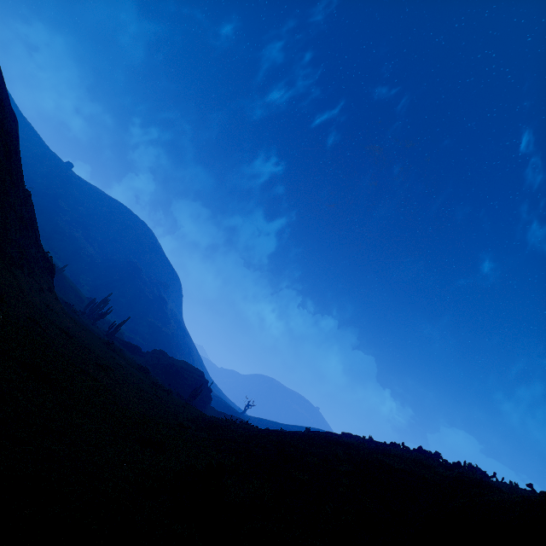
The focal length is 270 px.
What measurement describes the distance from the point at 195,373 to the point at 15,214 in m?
40.0

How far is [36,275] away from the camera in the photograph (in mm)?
17000

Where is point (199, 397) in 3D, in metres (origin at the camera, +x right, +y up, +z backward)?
(-13.07, -22.13, -48.34)

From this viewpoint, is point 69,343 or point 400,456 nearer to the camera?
point 400,456

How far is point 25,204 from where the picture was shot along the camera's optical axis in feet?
57.4

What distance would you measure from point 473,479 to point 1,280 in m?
15.5

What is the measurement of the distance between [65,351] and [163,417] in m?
4.43

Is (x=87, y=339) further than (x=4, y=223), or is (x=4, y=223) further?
(x=87, y=339)

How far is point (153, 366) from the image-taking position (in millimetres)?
46031

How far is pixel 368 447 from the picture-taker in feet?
32.1

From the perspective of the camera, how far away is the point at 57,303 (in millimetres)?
19422

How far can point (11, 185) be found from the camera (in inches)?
594

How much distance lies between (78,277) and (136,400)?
257 ft

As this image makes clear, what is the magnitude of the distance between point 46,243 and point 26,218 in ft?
226

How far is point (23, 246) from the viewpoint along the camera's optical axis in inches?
633

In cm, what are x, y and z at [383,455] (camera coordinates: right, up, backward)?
(346, -573, -855)

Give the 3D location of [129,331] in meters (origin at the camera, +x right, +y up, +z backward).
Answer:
(-39.13, -15.91, -74.31)

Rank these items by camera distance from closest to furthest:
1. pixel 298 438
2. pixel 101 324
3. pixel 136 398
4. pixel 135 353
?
pixel 298 438 < pixel 136 398 < pixel 135 353 < pixel 101 324

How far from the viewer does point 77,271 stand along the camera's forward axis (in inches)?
2933

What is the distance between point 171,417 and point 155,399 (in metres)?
2.56

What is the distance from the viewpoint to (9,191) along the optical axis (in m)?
14.8

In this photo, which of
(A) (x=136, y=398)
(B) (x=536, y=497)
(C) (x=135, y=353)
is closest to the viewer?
(B) (x=536, y=497)

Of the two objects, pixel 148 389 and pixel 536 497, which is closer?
pixel 536 497
